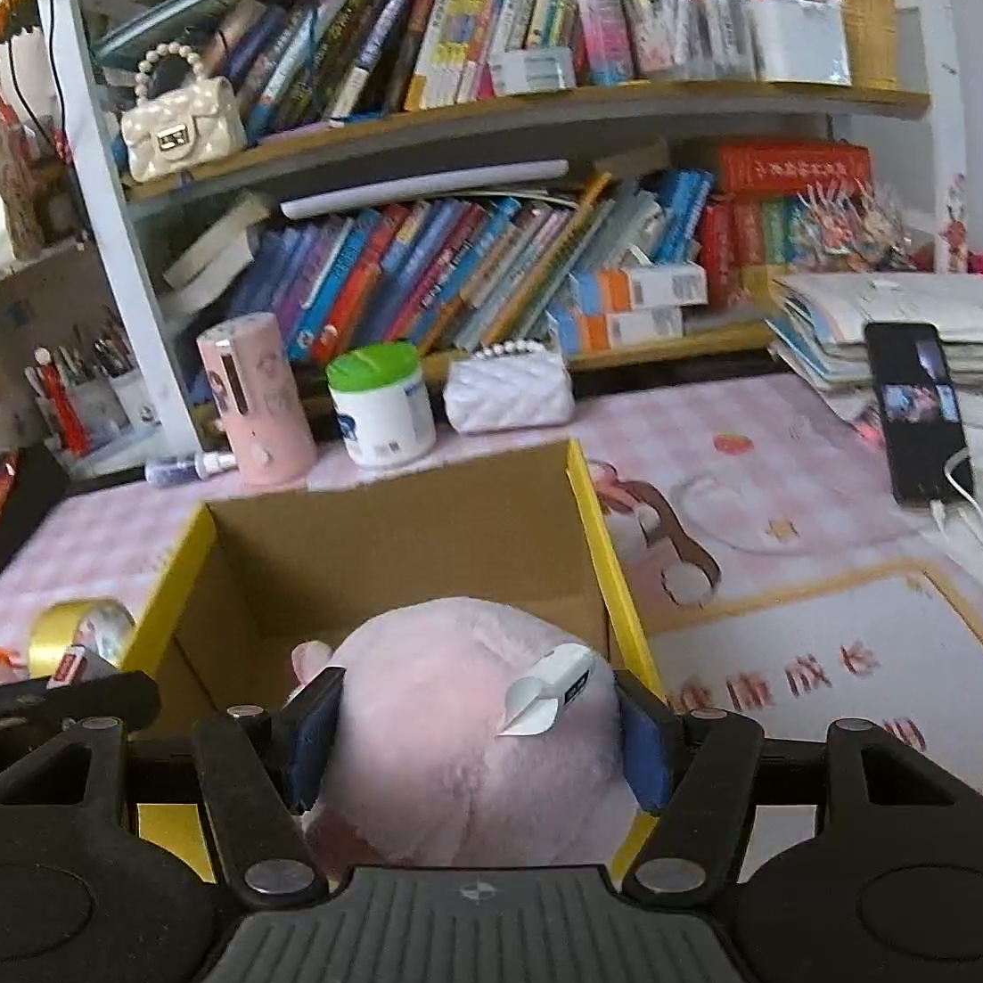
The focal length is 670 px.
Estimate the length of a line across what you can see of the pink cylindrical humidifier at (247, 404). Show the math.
Actual size ≈ 8.1 cm
Endpoints: (219, 413), (297, 389)
Apparent size = √((297 − 219)² + (413 − 389)²) = 82 px
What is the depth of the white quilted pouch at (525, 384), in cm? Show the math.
Actual size ≈ 12.3 cm
Endpoints: (444, 392), (570, 380)
Apparent size = √((570 − 444)² + (392 − 380)²) = 127 px
Depth = focal length × actual size / apparent size = 670 × 12.3 / 127 = 64.9 cm
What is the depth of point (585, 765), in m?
0.109
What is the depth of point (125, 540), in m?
0.631
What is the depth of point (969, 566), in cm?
38.7
